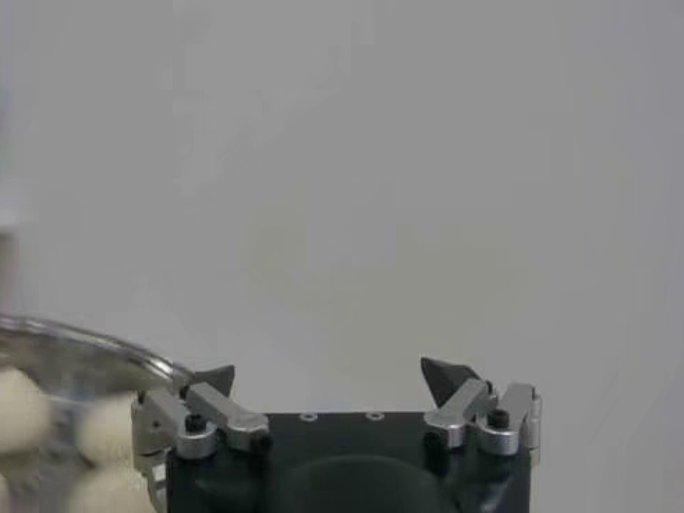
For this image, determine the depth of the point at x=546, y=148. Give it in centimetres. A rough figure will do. around 56 cm
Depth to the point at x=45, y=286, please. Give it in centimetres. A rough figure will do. around 80 cm
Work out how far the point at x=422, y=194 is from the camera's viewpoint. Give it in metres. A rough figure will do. around 0.60 m
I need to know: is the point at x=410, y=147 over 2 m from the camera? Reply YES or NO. NO
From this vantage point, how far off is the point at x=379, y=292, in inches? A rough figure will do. around 24 in
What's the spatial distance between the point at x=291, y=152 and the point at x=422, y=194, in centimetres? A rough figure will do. around 21 cm
